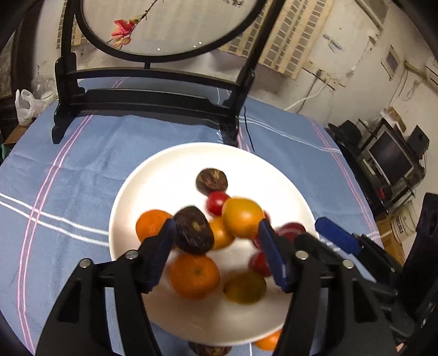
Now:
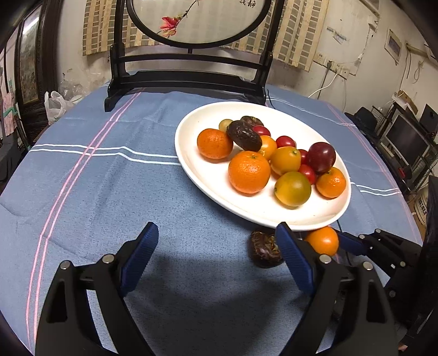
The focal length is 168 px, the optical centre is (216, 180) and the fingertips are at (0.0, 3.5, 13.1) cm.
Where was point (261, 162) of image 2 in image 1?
[206, 276]
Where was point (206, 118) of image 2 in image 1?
[156, 173]
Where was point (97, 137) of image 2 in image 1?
[41, 192]
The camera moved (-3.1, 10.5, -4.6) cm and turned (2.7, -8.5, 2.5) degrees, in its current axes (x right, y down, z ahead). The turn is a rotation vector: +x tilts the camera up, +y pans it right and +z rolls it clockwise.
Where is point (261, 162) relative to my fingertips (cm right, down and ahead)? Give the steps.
In image 1: (206, 276)
Lens distortion: too large to triangulate
Depth by eye ≈ 16.5 cm
Right of the camera = (x − centre x) × depth / focal length = (261 − 216) × 16.5 / 168 = 4.4 cm
Down from the camera = (y − centre y) × depth / focal length = (162 − 180) × 16.5 / 168 = -1.8 cm
Offset = (right, down, depth) − fingertips = (4.4, -1.8, 16.5) − (0.0, 3.5, 13.1) = (4.4, -5.3, 3.4) cm
Between the fingers? no
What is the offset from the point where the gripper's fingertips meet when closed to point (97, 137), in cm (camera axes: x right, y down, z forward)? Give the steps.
In image 1: (41, 192)
Lens distortion: too large to triangulate
Depth by eye ≈ 21.5 cm
Right of the camera ≈ -19.2 cm
Down from the camera ≈ -6.9 cm
Offset = (right, down, depth) − fingertips = (-19.2, -6.9, 21.5) − (0.0, 3.5, 13.1) = (-19.2, -10.4, 8.4) cm
Between the fingers? no
